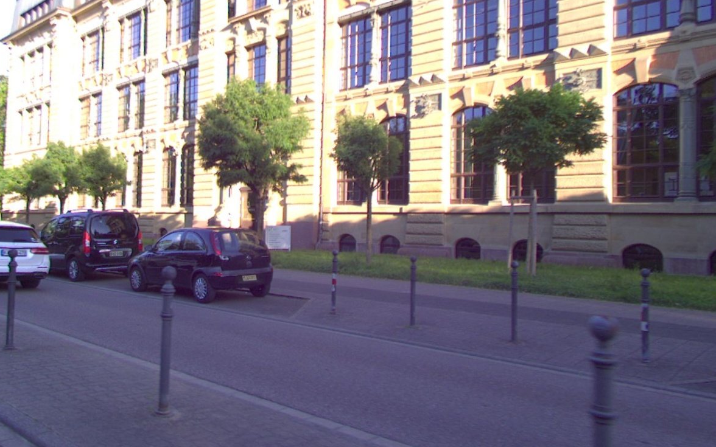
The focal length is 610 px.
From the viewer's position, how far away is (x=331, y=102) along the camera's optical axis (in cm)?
2662

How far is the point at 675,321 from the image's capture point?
1014 centimetres

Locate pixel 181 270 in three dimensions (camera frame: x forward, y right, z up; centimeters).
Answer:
(1183, -352, -92)

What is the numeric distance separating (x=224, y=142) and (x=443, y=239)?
28.7 ft

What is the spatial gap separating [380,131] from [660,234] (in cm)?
852

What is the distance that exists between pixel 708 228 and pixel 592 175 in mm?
3349

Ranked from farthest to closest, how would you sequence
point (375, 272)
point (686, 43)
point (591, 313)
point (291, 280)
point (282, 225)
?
1. point (282, 225)
2. point (686, 43)
3. point (375, 272)
4. point (291, 280)
5. point (591, 313)

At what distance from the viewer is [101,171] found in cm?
2814

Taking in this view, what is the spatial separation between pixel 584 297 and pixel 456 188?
1043cm

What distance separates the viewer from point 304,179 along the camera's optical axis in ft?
74.5

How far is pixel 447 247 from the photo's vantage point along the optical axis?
2289 centimetres

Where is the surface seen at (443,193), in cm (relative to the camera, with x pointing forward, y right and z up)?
(2315, 313, 109)

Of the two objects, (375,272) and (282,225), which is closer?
(375,272)

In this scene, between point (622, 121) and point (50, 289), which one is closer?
point (50, 289)

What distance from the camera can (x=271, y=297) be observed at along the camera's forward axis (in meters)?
12.3

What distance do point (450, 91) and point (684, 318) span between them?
1424 cm

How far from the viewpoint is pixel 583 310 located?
435 inches

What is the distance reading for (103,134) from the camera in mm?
39588

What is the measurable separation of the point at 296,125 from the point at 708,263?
12.6m

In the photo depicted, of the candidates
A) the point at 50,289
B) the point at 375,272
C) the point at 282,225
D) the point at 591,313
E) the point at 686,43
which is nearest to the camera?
the point at 591,313

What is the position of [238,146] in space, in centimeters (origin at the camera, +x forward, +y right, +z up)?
(2002, -400, 253)

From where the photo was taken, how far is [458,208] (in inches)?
889

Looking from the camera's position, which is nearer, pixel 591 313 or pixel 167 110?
pixel 591 313
